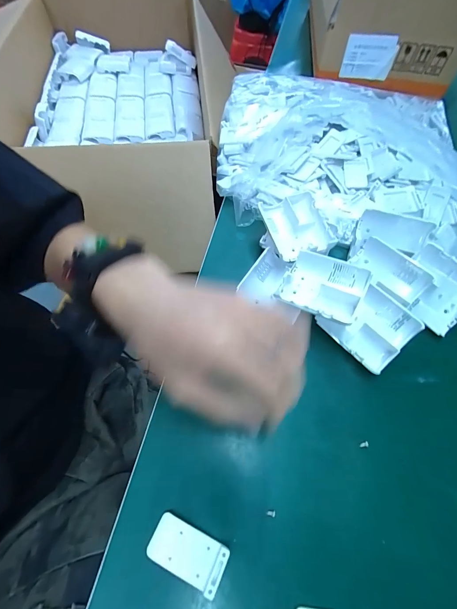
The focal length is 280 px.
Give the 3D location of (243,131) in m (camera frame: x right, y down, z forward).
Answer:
(0.022, -0.248, 0.402)

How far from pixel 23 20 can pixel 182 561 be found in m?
1.144

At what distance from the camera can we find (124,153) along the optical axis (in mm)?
386

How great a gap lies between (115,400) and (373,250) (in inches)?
14.46

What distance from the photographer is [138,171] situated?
39.2 cm

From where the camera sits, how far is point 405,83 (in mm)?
532

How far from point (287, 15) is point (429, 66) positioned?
596mm

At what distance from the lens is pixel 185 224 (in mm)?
416

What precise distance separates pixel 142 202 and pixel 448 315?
0.404 meters

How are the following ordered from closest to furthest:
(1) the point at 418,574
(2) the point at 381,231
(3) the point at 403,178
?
(1) the point at 418,574, (2) the point at 381,231, (3) the point at 403,178

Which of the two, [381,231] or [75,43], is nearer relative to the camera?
[381,231]

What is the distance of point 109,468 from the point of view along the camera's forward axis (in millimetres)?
342

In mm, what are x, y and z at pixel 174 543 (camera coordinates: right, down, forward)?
(-39, 174, 208)

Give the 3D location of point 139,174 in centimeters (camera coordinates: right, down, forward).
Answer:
(-12.4, -18.1, 39.3)

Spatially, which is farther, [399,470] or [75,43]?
[75,43]

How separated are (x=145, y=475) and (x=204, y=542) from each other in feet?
0.225

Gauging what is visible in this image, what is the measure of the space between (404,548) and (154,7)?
1.108 meters

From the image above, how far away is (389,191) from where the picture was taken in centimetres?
37.0

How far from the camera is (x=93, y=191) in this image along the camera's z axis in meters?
0.389

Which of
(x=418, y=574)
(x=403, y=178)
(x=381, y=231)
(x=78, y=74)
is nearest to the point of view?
(x=418, y=574)

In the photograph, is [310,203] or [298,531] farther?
[310,203]

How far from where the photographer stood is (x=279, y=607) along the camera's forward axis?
19.8cm

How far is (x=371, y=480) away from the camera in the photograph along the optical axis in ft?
0.771
